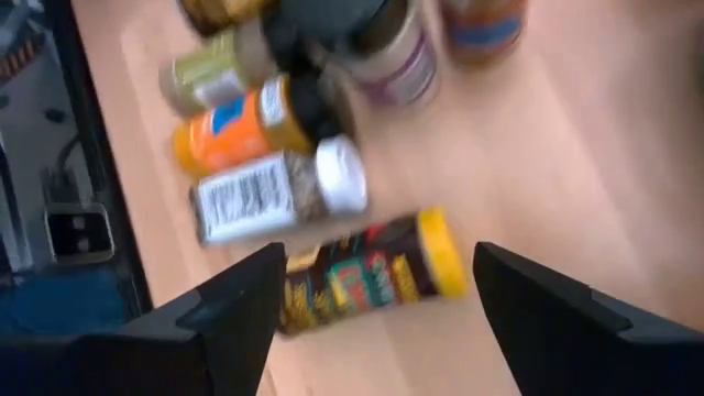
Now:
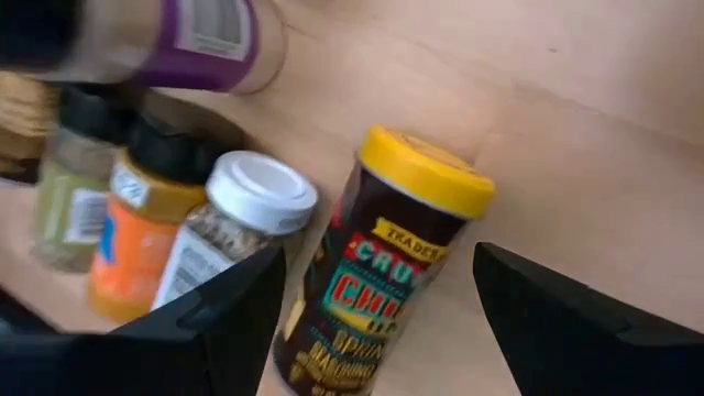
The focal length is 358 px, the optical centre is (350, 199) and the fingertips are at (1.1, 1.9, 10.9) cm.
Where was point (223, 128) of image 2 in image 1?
[345, 114]
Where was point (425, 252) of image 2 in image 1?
[408, 292]
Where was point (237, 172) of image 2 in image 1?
[342, 155]
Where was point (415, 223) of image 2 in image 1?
[417, 275]
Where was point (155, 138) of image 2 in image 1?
[313, 95]
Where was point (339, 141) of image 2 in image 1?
[405, 187]
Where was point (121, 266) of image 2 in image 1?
[218, 141]
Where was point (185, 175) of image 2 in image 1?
[310, 131]
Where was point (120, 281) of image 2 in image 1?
[209, 148]
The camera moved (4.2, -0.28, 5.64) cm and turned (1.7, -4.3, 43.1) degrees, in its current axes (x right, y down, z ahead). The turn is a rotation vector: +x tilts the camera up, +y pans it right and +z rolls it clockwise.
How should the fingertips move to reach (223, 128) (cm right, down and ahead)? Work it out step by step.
In image 1: (345, 114)
Lens distortion: small
Corrected for the turn = (345, 114) rotated by (-1.7, 4.3, -43.1) degrees = (317, 141)
Shift in x = 317 - 223 = 94 px
Pixels from centre = 317 - 350 = -33 px
Depth = (focal length * move right - pixels from centre * move ahead) / shift = (358 * 4.2 - (-33) * 5.64) / 94 = (1503.6 - (-186.12)) / 94 = 1689.72 / 94 = 18.0 cm
Right of the camera = (x - centre x) * depth / focal length = (223 - 350) * 18.0 / 358 = -6.4 cm
Down from the camera = (y - centre y) * depth / focal length = (128 - 199) * 18.0 / 358 = -3.6 cm
From the fingertips = (right, down, depth) - fingertips = (-6.4, -3.6, 18.0) - (1.1, 1.9, 10.9) = (-7.5, -5.5, 7.1) cm
Between the fingers? no
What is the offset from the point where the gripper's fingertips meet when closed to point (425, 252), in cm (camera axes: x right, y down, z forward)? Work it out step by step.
In image 1: (408, 292)
Lens distortion: small
Corrected for the turn = (408, 292) rotated by (-1.7, 4.3, -43.1) degrees = (487, 228)
Shift in x = 487 - 425 = 62 px
Pixels from centre = 487 - 350 = 137 px
Depth = (focal length * move right - pixels from centre * move ahead) / shift = (358 * 4.2 - 137 * 5.64) / 62 = (1503.6 - 772.68) / 62 = 730.92 / 62 = 11.8 cm
Right of the camera = (x - centre x) * depth / focal length = (425 - 350) * 11.8 / 358 = 2.5 cm
Down from the camera = (y - centre y) * depth / focal length = (252 - 199) * 11.8 / 358 = 1.7 cm
From the fingertips = (right, down, depth) - fingertips = (2.5, 1.7, 11.8) - (1.1, 1.9, 10.9) = (1.4, -0.2, 0.9) cm
Between the fingers? maybe
